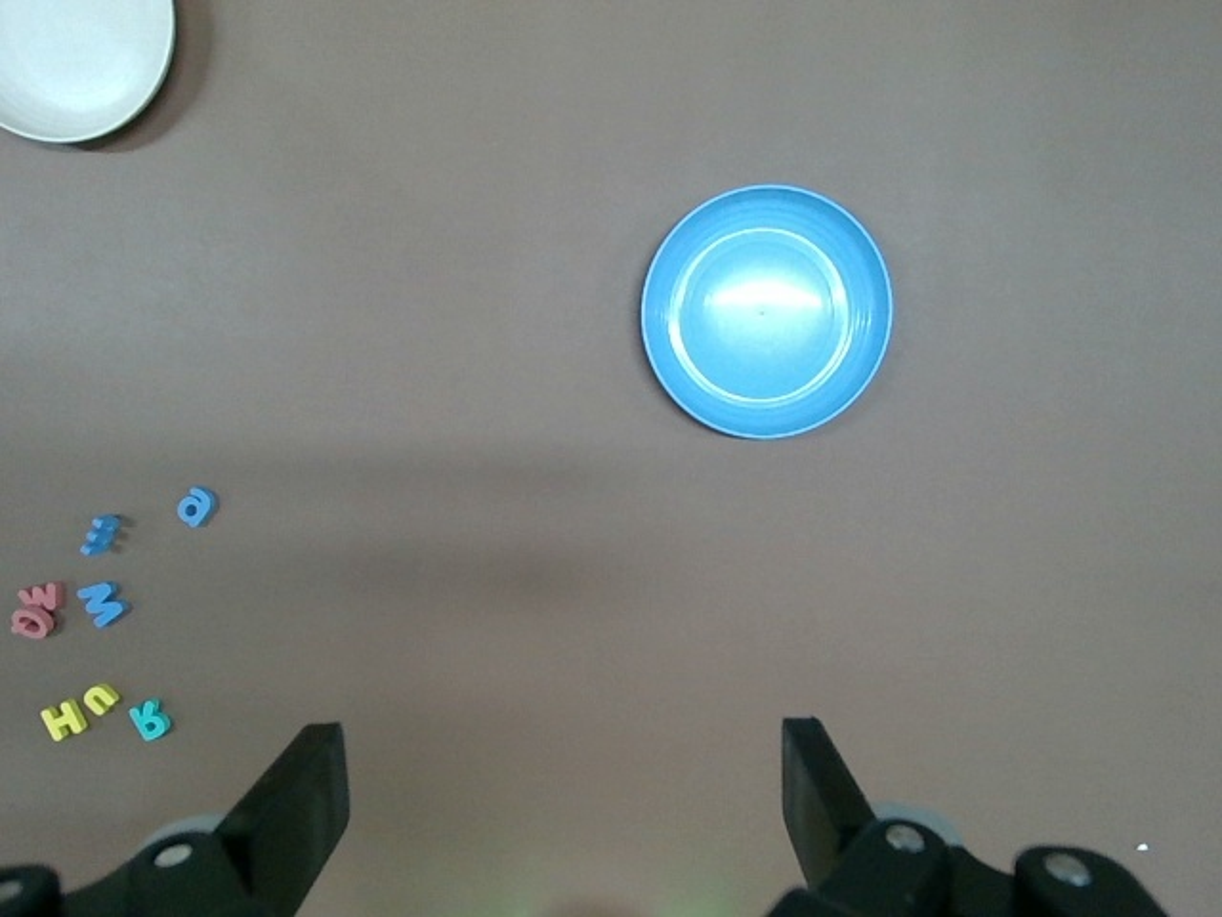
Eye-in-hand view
Operator: Could you tell me the width of the blue plate seen at (766, 304) (centimeters)? Just the number.
Robot: 19.5
Operator: What's the camera depth reading for the blue plate seen at (766, 304) (centimeters)? Just the number.
Robot: 59.9
Operator: I want to know how far the cream-white plate seen at (83, 62) is from the camera. Give it in centimeters. Just the number.
Robot: 59.4
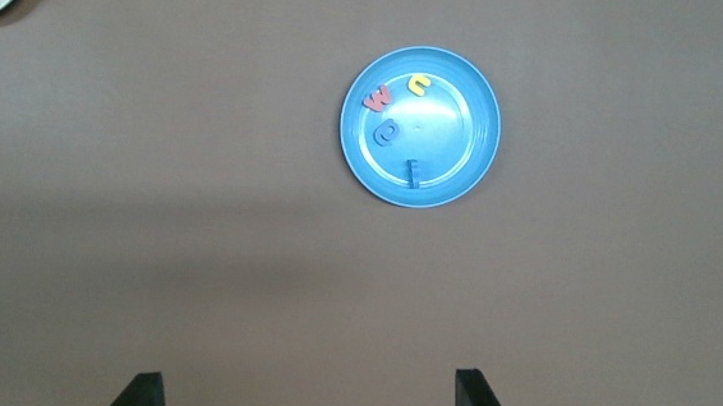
Operator: What's the camera depth reading for the red w-shaped letter seen at (382, 96) (centimeters)? Just the number.
Robot: 61.9
Operator: I want to know how far the blue plate seen at (419, 112) is from the camera. Give it in centimeters. Just the number.
Robot: 62.5
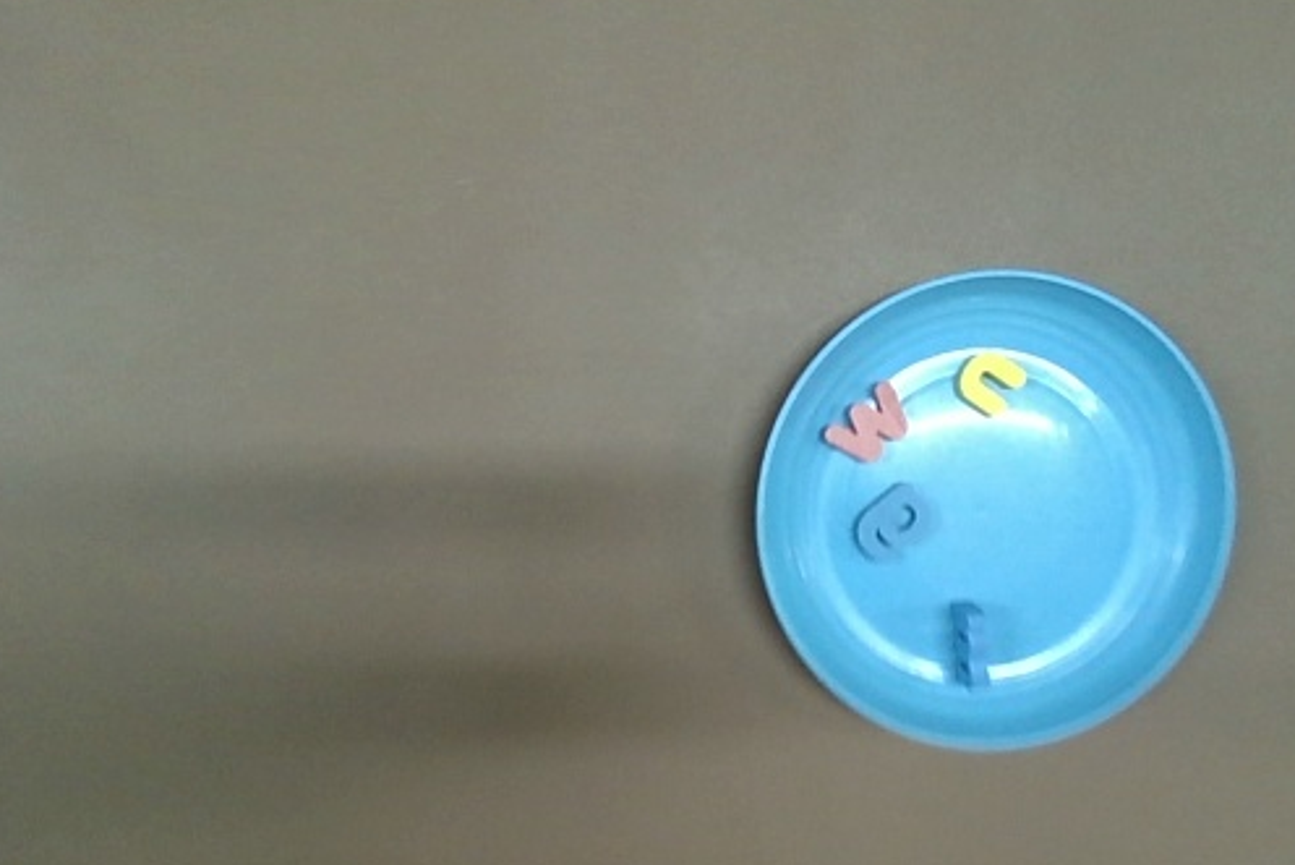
Operator: What's the camera depth reading for the blue plate seen at (998, 505) (centimeters)? Just the number.
Robot: 43.3
Operator: I want to know how far the red w-shaped letter seen at (870, 422) is from the camera. Give it in centimeters. Just the number.
Robot: 42.2
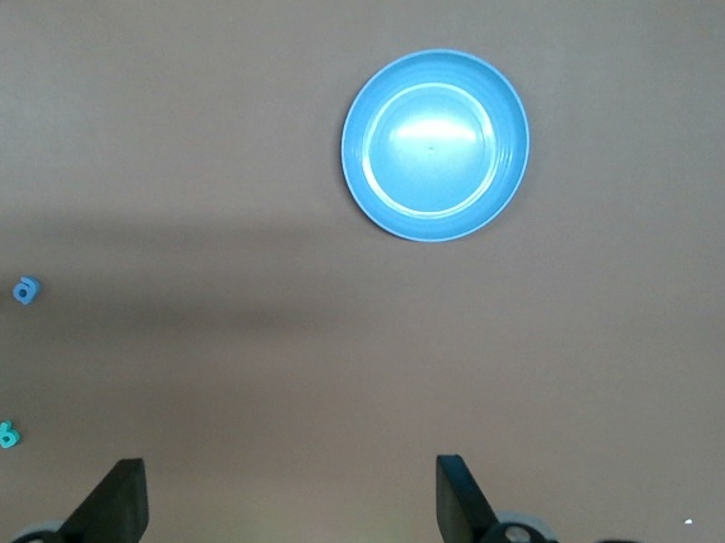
Operator: What's the camera depth reading for the blue plate seen at (437, 127) (centimeters)? Just the number.
Robot: 53.1
